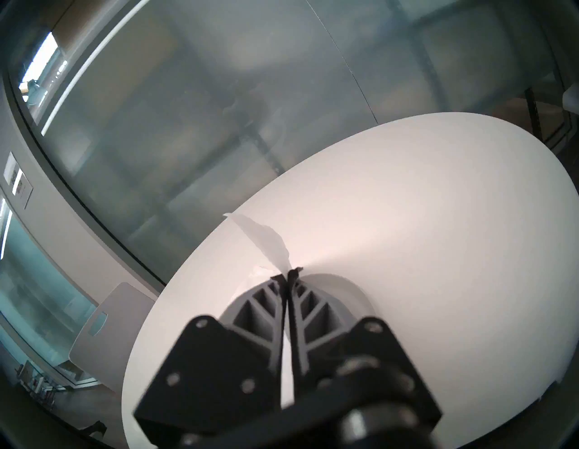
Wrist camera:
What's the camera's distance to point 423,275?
Approx. 200 mm
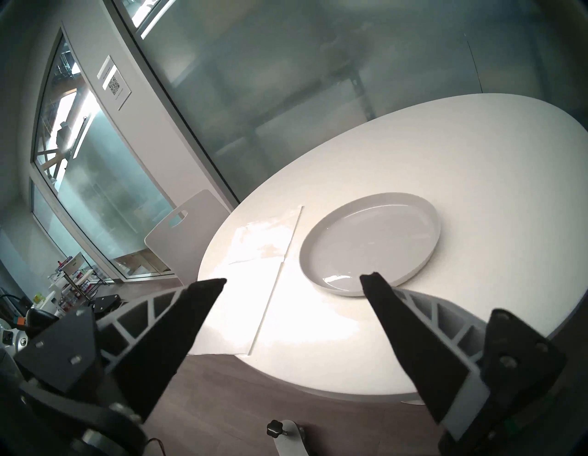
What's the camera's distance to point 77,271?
Approx. 3574 mm
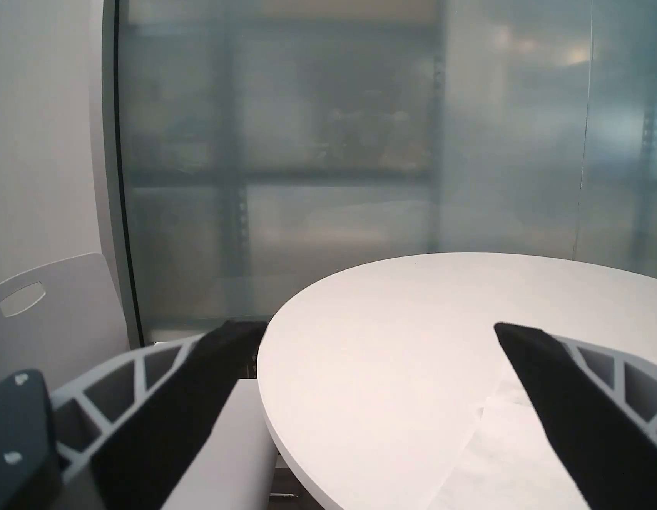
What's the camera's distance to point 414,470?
Approx. 328 mm
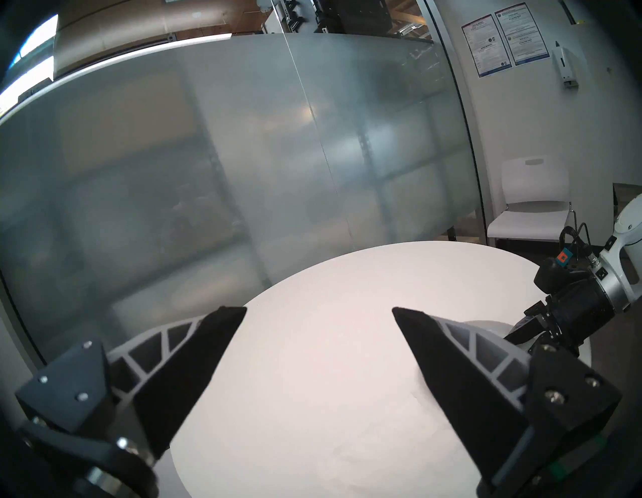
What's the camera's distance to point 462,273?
Approx. 589 mm
